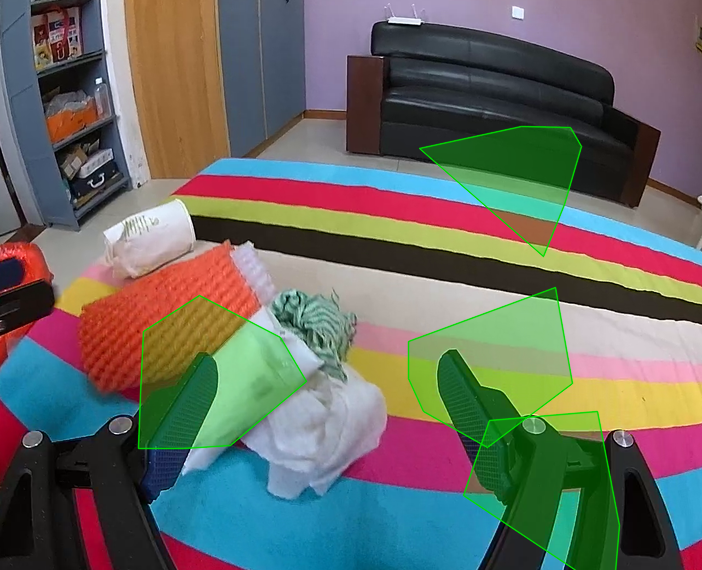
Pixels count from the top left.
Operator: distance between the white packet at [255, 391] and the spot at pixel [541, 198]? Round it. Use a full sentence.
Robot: Going straight from the white packet at [255, 391] to the spot at pixel [541, 198] covers 1.70 m.
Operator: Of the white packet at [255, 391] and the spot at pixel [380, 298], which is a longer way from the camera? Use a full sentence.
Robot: Between the white packet at [255, 391] and the spot at pixel [380, 298], the greater distance from the camera belongs to the spot at pixel [380, 298].
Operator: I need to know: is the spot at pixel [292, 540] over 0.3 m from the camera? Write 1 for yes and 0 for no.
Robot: 0
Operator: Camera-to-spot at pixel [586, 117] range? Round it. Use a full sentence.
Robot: The depth of the spot at pixel [586, 117] is 1.56 m.
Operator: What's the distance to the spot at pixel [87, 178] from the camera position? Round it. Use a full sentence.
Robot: The distance from the camera to the spot at pixel [87, 178] is 1.12 m.
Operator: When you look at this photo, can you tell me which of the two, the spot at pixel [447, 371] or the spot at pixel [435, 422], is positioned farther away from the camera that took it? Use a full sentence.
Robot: For the spot at pixel [447, 371] versus the spot at pixel [435, 422], the deeper object is the spot at pixel [435, 422].
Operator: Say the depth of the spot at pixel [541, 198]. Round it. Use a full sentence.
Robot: In camera coordinates, the spot at pixel [541, 198] has a depth of 1.45 m.
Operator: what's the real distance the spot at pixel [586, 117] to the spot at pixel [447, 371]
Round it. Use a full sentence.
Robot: The spot at pixel [447, 371] lies at a distance from the spot at pixel [586, 117] of about 2.33 m.
